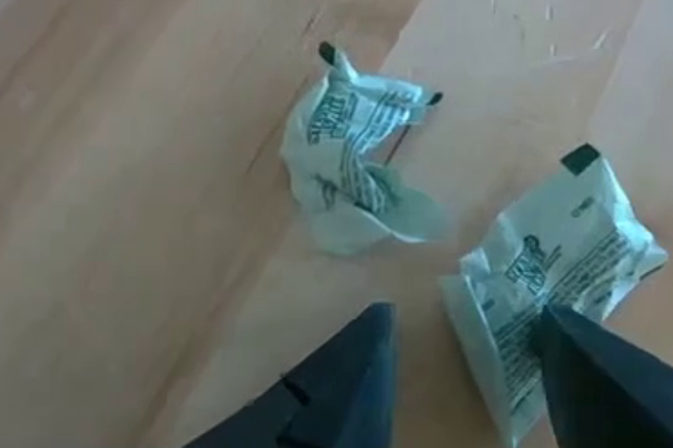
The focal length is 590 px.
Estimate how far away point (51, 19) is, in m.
0.120
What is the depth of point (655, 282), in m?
0.120
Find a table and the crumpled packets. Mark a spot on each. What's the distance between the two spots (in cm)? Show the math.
Table: at (68, 129), depth ≈ 11.4 cm
Crumpled packets: at (546, 283), depth ≈ 11.2 cm
Difference in the image plane ≈ 9.7 cm
Depth difference = 11.4 - 11.2 = 0.2 cm
Total distance = √(difference in the image plane² + depth difference²) = √(9.7² + 0.2²) = 9.7 cm
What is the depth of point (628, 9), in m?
0.139
